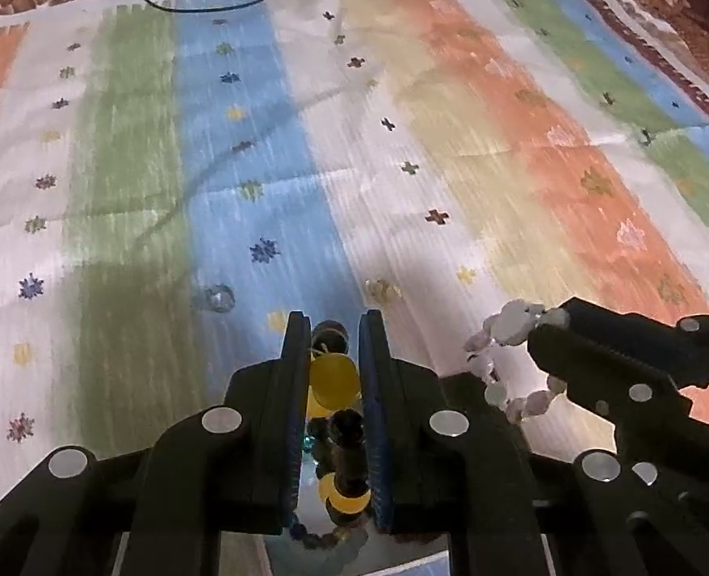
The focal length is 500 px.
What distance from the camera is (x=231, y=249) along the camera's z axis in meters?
0.363

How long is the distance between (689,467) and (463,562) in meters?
0.079

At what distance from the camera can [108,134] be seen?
0.411 meters

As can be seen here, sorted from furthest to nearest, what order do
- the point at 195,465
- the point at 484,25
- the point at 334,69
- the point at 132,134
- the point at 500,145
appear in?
the point at 484,25 → the point at 334,69 → the point at 500,145 → the point at 132,134 → the point at 195,465

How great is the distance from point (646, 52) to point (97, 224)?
83.2cm

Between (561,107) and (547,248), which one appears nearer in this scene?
(547,248)

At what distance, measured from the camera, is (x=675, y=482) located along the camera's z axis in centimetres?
9.1

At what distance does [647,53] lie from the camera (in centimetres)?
65.5

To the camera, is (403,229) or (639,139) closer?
(403,229)

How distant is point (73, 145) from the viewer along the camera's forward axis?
0.398 meters

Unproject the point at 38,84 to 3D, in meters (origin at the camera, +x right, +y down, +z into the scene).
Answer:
(-0.357, -0.215, 0.440)

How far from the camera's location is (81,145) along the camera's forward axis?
40.0 centimetres

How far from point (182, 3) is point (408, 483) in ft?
2.223

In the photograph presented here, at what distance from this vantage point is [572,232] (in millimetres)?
407

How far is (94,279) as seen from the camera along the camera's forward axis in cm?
33.1

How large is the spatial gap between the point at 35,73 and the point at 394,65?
424 millimetres

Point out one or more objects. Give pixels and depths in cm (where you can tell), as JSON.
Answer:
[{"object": "pink bracelet", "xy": [510, 362]}, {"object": "bed", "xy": [244, 128], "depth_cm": 43.5}]

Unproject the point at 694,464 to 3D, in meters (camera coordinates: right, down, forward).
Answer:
(0.083, 0.047, 0.096)
